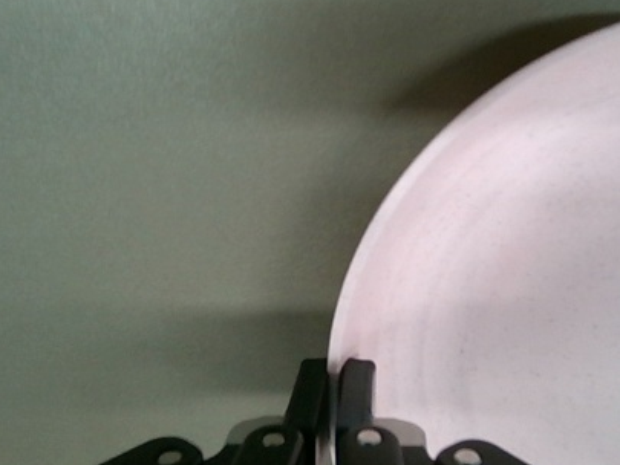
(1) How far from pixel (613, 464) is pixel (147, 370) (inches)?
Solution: 5.7 inches.
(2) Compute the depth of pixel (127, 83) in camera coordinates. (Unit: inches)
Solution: 6.4 inches.
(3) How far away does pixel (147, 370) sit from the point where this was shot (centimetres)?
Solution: 19.0 centimetres.
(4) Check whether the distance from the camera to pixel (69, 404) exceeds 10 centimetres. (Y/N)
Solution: Y.
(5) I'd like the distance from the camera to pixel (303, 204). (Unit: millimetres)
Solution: 167 millimetres.
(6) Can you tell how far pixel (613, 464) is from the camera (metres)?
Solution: 0.176 metres.
